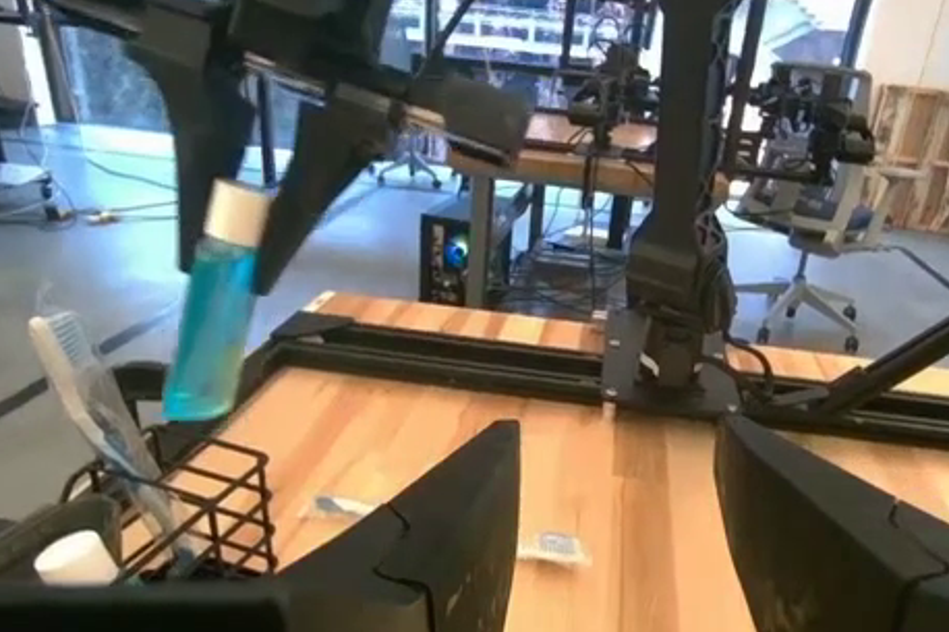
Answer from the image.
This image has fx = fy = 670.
Left of the end effector or right of it, where's the white toothbrush at (94, 396)? Format: JSON
=> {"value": "left"}
How far should I advance the hand so its fingertips are level with the white toothbrush at (94, 396) (centimetres)? Format: JSON
=> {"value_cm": 16.3}
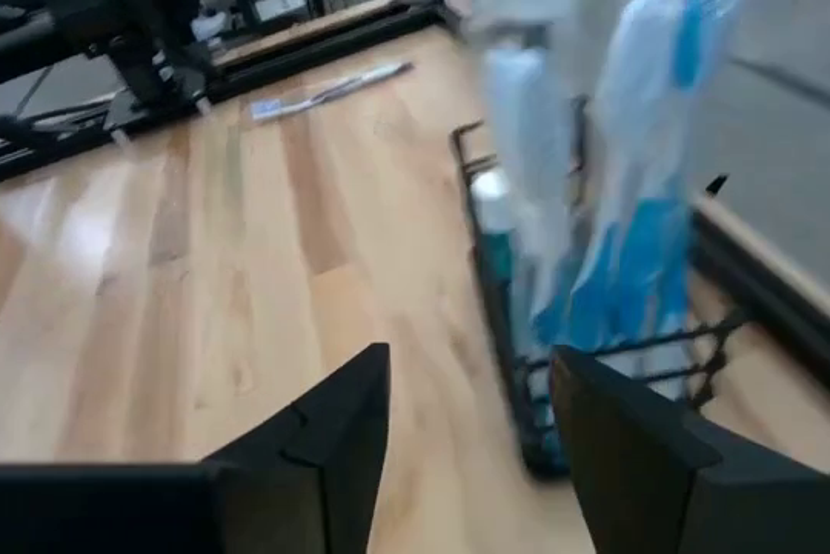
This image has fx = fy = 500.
Left of the end effector or right of it, where's the caddy at (529, 416)? Format: JSON
=> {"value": "right"}
How far should I advance the hand so its fingertips are level with the caddy at (529, 416) (centimetres)? Format: JSON
=> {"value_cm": 10.1}
